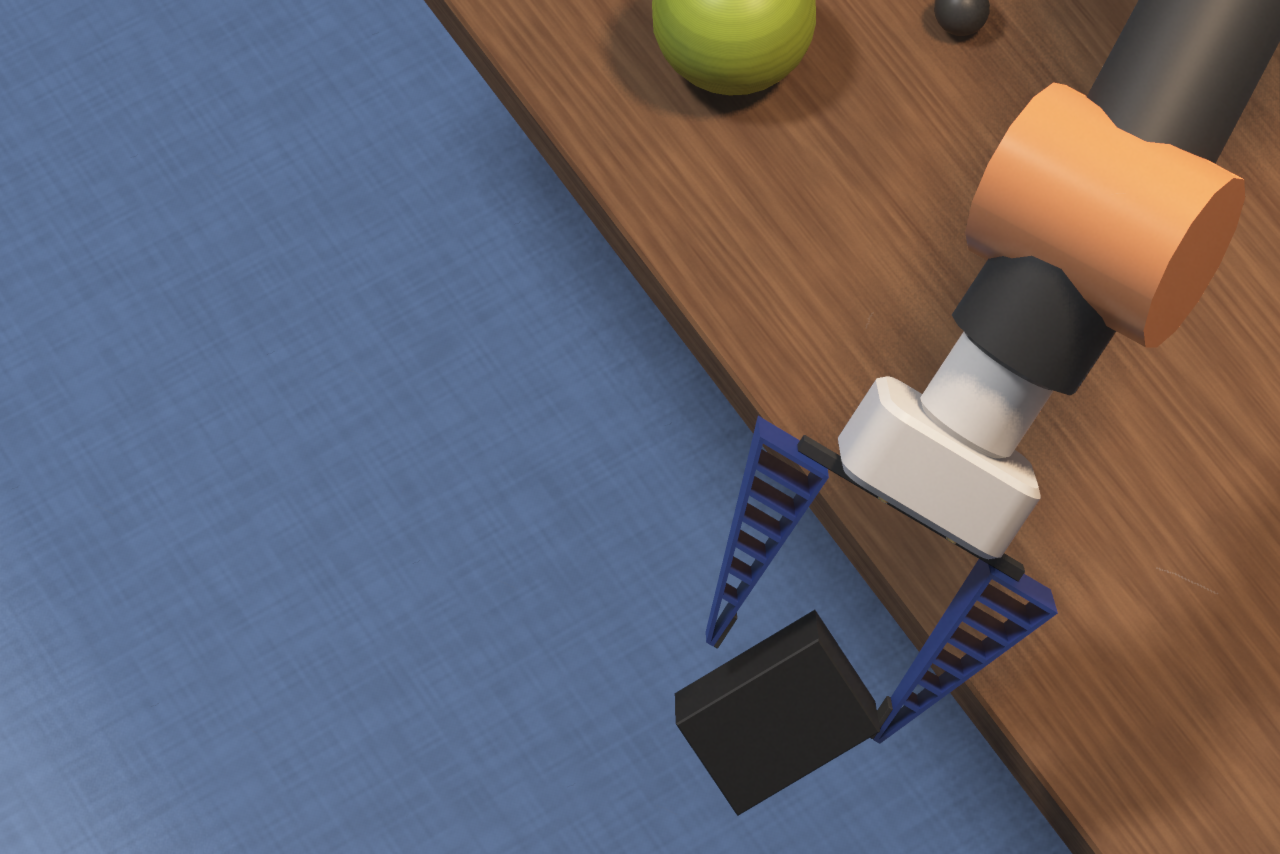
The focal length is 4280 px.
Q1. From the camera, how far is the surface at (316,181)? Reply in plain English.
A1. The surface at (316,181) sits about 9.5 feet away.

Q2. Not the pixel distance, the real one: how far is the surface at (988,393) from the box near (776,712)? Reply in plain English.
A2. Estimated: 0.5 feet.

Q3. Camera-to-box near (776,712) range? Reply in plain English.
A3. About 6.0 feet from the camera.

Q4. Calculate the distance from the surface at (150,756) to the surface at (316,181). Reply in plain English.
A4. Looks like 1.5 feet.

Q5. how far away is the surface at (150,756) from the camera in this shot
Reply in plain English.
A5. That's 8.7 feet.

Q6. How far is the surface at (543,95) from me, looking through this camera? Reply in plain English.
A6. Looks like 7.0 feet.

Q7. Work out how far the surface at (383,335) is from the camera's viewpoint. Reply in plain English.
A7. 9.3 feet.

